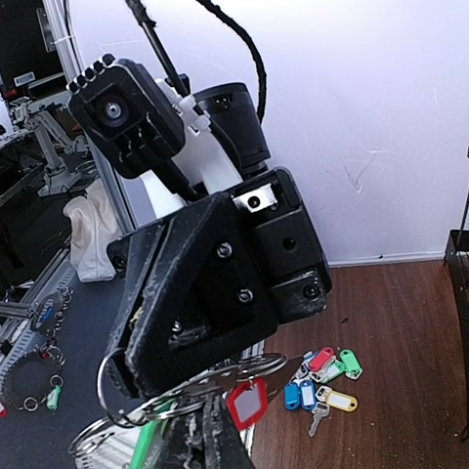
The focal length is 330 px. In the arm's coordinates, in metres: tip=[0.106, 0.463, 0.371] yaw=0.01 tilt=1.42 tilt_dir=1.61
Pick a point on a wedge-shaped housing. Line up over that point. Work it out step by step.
Wedge-shaped housing: pixel (203, 293)
Where the gripper would land: below the picture
Error right in the picture ≈ 0.001 m
Error up in the picture ≈ 0.052 m
Picture right, in the arm's axes = (cos(yaw), sin(yaw)) = (cos(0.01), sin(0.01)) = (1.000, 0.010)
Picture up, in the arm's axes = (-sin(yaw), cos(yaw)) = (-0.010, 1.000)
Move = error right × picture right + error up × picture up = 0.001 × (1.000, 0.010) + 0.052 × (-0.010, 1.000) = (0.000, 0.052) m
Goal = tip + move = (0.106, 0.463) + (0.000, 0.052) = (0.106, 0.515) m
Length of the move = √(0.000² + 0.052²) = 0.052 m
Lined up already (within 0.02 m)? 0.052 ≥ 0.02, so no
